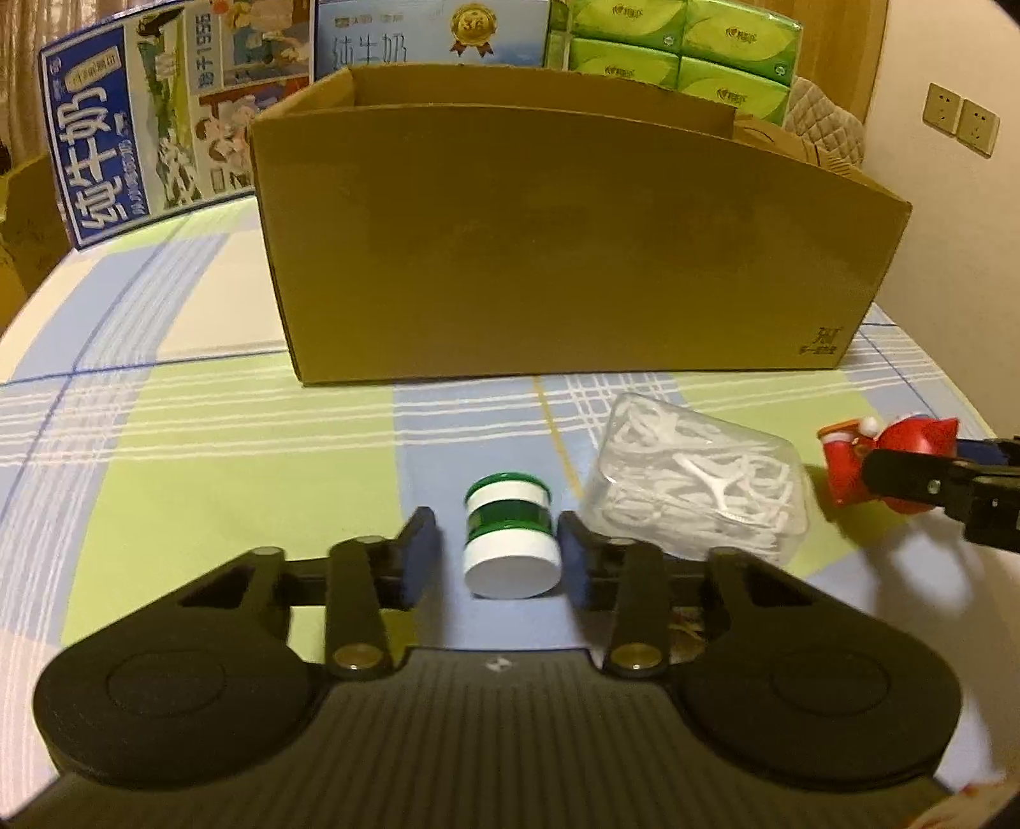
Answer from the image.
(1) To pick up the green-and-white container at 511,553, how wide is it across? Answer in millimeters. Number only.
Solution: 25
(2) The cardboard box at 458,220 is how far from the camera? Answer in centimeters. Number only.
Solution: 16.8
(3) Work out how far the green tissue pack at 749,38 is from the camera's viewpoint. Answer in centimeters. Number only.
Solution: 34.3
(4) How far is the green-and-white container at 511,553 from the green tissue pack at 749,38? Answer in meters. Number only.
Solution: 0.555
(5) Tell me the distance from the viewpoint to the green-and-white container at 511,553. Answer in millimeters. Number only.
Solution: 126
